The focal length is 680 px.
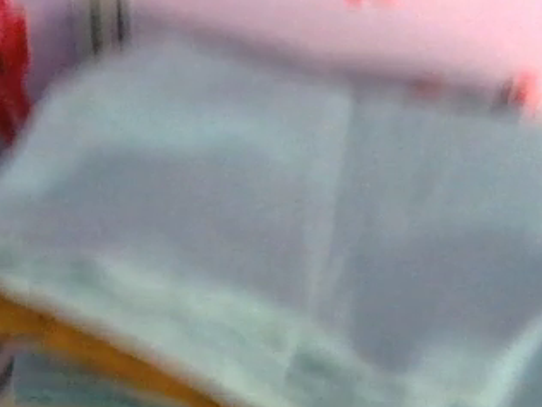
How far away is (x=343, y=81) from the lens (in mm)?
540

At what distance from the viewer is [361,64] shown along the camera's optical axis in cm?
53.0

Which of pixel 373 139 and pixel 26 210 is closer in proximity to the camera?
pixel 26 210

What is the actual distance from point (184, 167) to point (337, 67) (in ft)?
0.68

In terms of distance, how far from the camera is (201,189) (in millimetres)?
368

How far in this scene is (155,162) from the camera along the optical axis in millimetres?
376

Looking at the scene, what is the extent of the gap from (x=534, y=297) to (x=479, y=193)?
88 millimetres

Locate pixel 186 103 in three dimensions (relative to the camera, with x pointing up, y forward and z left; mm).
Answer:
(62, 418, 53)

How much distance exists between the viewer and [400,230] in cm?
39.1

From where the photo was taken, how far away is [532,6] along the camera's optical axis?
47.4 centimetres

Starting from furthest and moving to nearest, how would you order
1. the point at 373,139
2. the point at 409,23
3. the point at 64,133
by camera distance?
the point at 409,23 > the point at 373,139 > the point at 64,133

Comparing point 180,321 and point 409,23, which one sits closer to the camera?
point 180,321

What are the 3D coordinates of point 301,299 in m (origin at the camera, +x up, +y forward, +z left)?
(-0.044, 0.318, -0.014)

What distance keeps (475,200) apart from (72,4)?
34.3 centimetres

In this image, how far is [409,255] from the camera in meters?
0.38

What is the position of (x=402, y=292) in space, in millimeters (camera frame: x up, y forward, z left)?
(-45, 349, -67)

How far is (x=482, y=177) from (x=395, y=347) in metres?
0.15

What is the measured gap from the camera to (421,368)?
0.31 m

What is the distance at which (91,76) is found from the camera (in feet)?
1.35

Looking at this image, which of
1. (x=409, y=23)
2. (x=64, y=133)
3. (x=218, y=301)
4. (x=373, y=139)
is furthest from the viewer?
(x=409, y=23)

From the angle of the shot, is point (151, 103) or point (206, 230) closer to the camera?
point (206, 230)

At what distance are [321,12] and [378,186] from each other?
0.17m

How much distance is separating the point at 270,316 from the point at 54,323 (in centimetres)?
10.9
